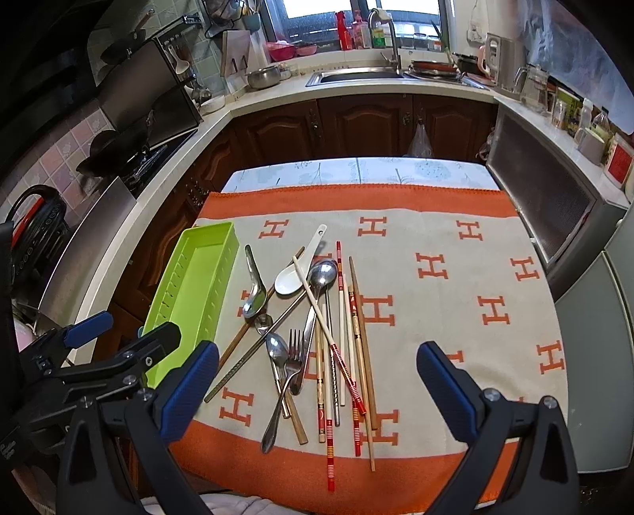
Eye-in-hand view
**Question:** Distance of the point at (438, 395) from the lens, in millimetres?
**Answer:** ~87 mm

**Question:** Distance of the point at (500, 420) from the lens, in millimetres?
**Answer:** ~52 mm

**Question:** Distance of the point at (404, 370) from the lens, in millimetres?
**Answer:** ~259 mm

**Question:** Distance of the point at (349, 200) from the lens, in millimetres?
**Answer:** ~441 mm

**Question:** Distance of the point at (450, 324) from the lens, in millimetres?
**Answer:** ~278 mm

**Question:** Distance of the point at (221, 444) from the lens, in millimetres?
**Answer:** ~234 mm

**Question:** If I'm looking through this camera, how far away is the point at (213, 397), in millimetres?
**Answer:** ~274 mm

